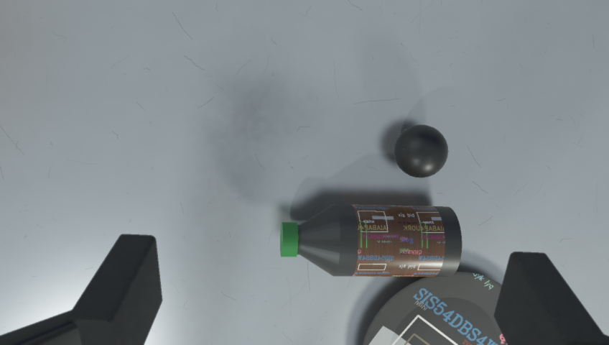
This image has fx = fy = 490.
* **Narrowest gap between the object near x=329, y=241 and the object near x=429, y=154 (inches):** 1.0in
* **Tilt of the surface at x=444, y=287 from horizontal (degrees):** 19°
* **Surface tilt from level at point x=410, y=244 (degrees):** 14°
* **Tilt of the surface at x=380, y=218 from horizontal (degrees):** 56°
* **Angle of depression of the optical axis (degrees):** 77°
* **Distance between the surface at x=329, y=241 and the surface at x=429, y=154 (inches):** 4.4in
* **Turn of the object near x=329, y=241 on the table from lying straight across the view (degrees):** 3°
